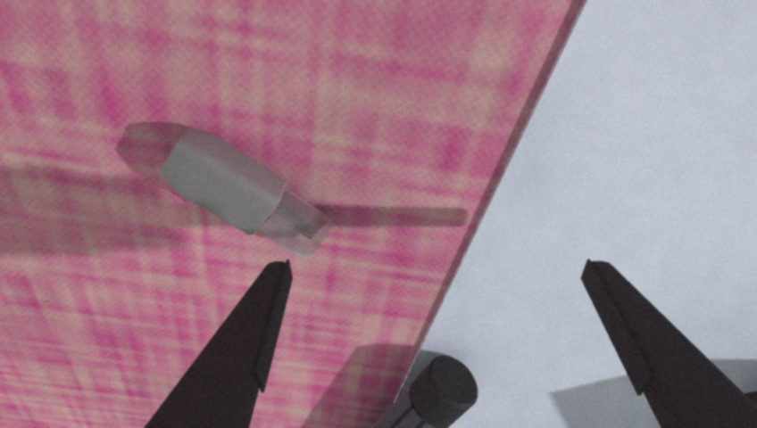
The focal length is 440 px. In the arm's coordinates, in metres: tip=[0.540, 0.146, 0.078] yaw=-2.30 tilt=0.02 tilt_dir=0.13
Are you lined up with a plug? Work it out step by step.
Plug: pixel (244, 193)
Spot straight below the gripper: (430, 218)
Error right in the picture ≈ -0.044 m
Error up in the picture ≈ 0.016 m
Picture right, in the arm's axes = (cos(yaw), sin(yaw)) = (cos(-2.30), sin(-2.30)) = (-0.666, -0.746)
Picture up, in the arm's axes = (-sin(yaw), cos(yaw)) = (0.746, -0.666)
Move = error right × picture right + error up × picture up = -0.044 × (-0.666, -0.746) + 0.016 × (0.746, -0.666) = (0.041, 0.022) m
Goal = tip + move = (0.540, 0.146) + (0.041, 0.022) = (0.581, 0.168) m
Distance to move = √(0.041² + 0.022²) = 0.047 m
Lined up (within 0.02 m)? 0.047 ≥ 0.02, so no
